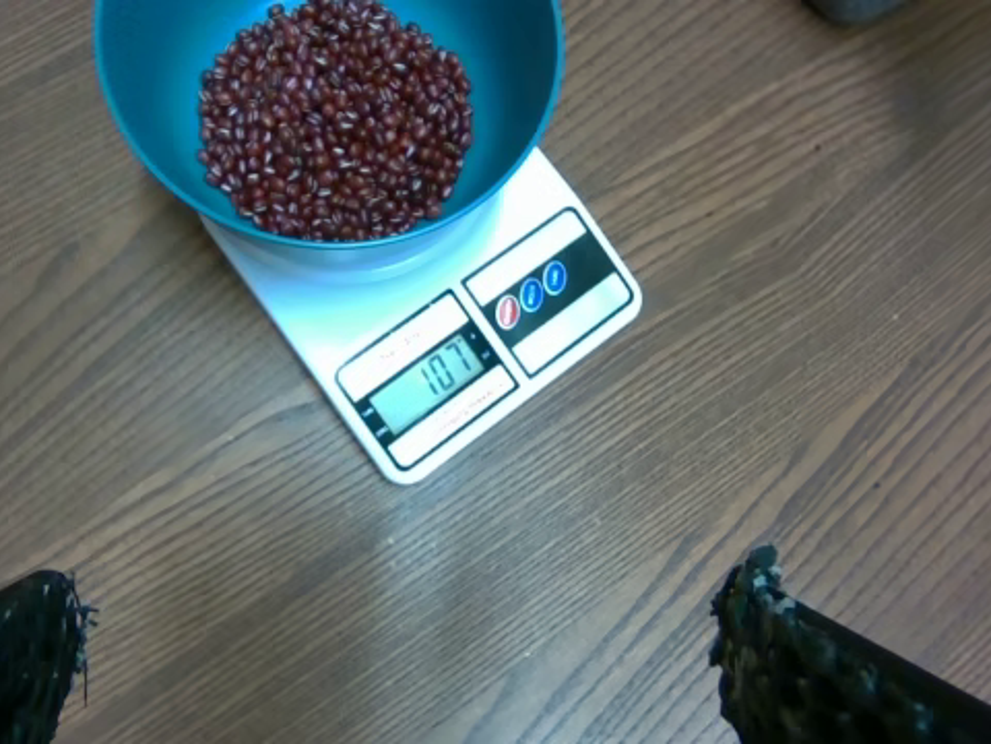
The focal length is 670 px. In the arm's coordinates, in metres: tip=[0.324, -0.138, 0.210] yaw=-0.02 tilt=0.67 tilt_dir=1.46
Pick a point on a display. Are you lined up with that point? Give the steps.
Display: at (426, 385)
Spot straight below the gripper: (368, 545)
Error right in the picture: about 0.024 m
Error up in the picture: about 0.070 m
Picture right, in the arm's axes = (cos(yaw), sin(yaw)) = (cos(-0.02), sin(-0.02)) = (1.000, -0.020)
Picture up, in the arm's axes = (-sin(yaw), cos(yaw)) = (0.020, 1.000)
Move = error right * picture right + error up * picture up = 0.024 * (1.000, -0.020) + 0.070 * (0.020, 1.000) = (0.025, 0.070) m
Goal = tip + move = (0.324, -0.138) + (0.025, 0.070) = (0.349, -0.068) m
Length of the move = sqrt(0.025^2 + 0.070^2) = 0.074 m
Lined up (within 0.02 m)? 0.074 >= 0.02, so no
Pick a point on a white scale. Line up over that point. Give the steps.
White scale: at (434, 327)
Spot straight below the gripper: (368, 545)
Error right in the picture: about 0.027 m
Error up in the picture: about 0.098 m
Picture right, in the arm's axes = (cos(yaw), sin(yaw)) = (cos(-0.02), sin(-0.02)) = (1.000, -0.020)
Picture up, in the arm's axes = (-sin(yaw), cos(yaw)) = (0.020, 1.000)
Move = error right * picture right + error up * picture up = 0.027 * (1.000, -0.020) + 0.098 * (0.020, 1.000) = (0.029, 0.097) m
Goal = tip + move = (0.324, -0.138) + (0.029, 0.097) = (0.353, -0.041) m
Length of the move = sqrt(0.029^2 + 0.097^2) = 0.101 m
Lined up to begin with (within 0.02 m)? 0.101 >= 0.02, so no
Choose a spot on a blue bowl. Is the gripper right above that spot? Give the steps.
Blue bowl: at (160, 38)
Spot straight below the gripper: (368, 545)
Error right in the picture: about -0.089 m
Error up in the picture: about 0.195 m
Picture right, in the arm's axes = (cos(yaw), sin(yaw)) = (cos(-0.02), sin(-0.02)) = (1.000, -0.020)
Picture up, in the arm's axes = (-sin(yaw), cos(yaw)) = (0.020, 1.000)
Move = error right * picture right + error up * picture up = -0.089 * (1.000, -0.020) + 0.195 * (0.020, 1.000) = (-0.085, 0.197) m
Goal = tip + move = (0.324, -0.138) + (-0.085, 0.197) = (0.239, 0.059) m
Length of the move = sqrt((-0.085)^2 + 0.197^2) = 0.215 m
Lined up (within 0.02 m)? 0.215 >= 0.02, so no
